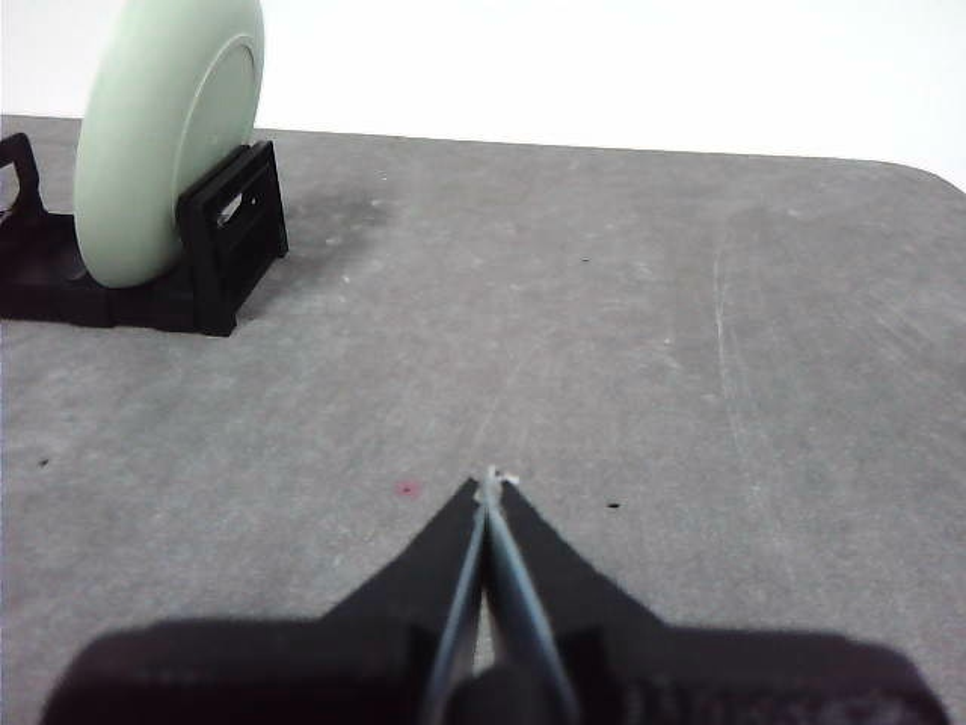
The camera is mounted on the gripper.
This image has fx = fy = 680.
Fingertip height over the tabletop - 0.117m
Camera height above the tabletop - 0.210m
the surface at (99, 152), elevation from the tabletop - 0.113m
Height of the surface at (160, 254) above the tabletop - 0.047m
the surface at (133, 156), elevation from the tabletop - 0.108m
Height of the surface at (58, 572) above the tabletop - 0.000m
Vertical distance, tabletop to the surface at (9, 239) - 0.021m
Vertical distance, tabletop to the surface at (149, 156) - 0.106m
